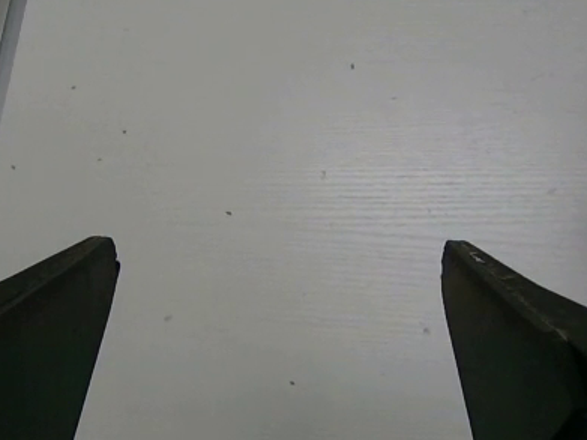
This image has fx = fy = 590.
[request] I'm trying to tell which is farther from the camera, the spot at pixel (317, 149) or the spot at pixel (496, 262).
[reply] The spot at pixel (317, 149).
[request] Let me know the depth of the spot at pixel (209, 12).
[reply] 0.449 metres.
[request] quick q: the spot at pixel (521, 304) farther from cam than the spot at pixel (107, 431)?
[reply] Nope.
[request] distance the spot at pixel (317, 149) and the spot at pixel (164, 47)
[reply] 0.148 metres.
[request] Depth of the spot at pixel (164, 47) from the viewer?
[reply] 0.447 metres.
